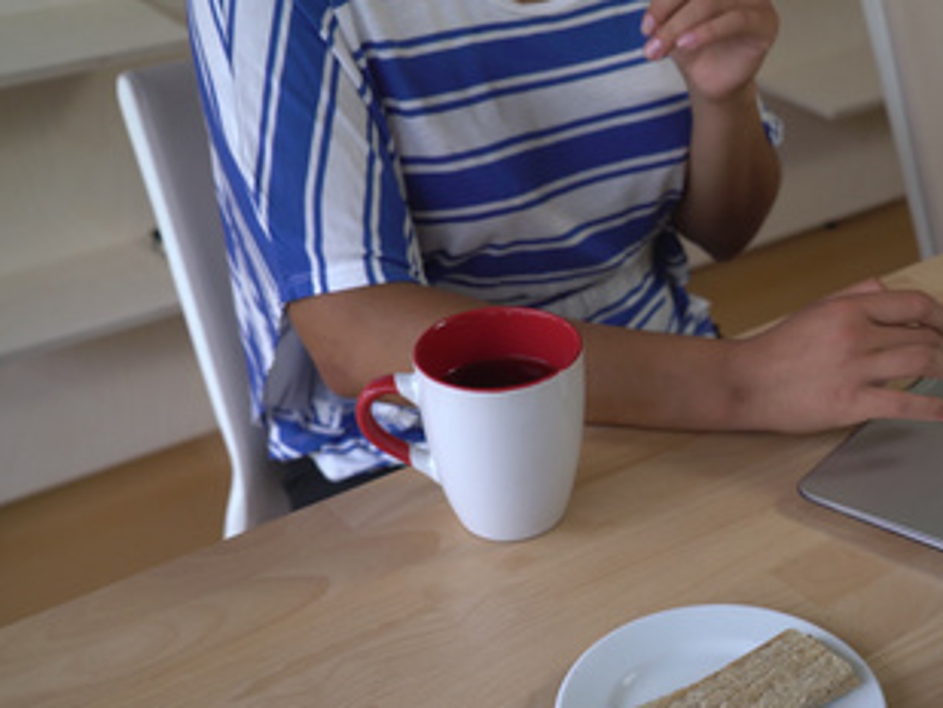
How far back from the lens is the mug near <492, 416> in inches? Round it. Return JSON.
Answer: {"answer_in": 41}
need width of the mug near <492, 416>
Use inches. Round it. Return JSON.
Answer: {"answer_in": 4}
